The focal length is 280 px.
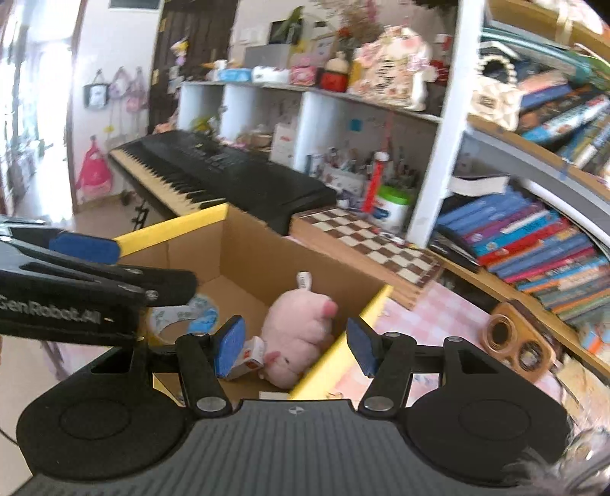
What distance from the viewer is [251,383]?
265mm

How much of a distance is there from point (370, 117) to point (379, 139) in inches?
3.32

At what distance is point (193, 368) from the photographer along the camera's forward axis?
0.232 ft

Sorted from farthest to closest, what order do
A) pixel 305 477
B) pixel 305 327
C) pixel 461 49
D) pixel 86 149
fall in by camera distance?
pixel 86 149
pixel 461 49
pixel 305 327
pixel 305 477

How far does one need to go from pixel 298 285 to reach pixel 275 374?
0.107m

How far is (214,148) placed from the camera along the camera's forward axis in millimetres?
888

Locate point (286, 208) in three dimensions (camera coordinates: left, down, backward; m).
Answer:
(0.015, -0.092, -0.578)

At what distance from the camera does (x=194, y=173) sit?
716 mm

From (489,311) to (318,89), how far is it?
0.668 metres

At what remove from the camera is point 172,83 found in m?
1.625

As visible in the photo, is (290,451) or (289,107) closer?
(290,451)

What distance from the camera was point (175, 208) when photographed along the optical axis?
1.881 feet

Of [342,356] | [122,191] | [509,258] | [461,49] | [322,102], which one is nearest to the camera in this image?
[342,356]

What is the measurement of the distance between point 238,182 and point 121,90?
78.35 inches

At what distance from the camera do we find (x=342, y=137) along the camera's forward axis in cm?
87.5

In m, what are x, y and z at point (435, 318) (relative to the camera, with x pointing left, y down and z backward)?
(-0.232, 0.106, -0.419)

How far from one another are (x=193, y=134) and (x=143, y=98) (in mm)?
1412

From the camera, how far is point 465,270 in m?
0.503

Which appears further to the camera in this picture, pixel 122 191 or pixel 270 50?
pixel 122 191

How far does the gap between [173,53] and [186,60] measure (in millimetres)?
260

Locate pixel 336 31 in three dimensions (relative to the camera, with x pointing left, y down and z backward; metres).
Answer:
(-0.137, -0.713, -0.704)

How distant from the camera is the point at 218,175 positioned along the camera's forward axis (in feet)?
2.299

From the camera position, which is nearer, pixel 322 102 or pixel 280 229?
pixel 280 229
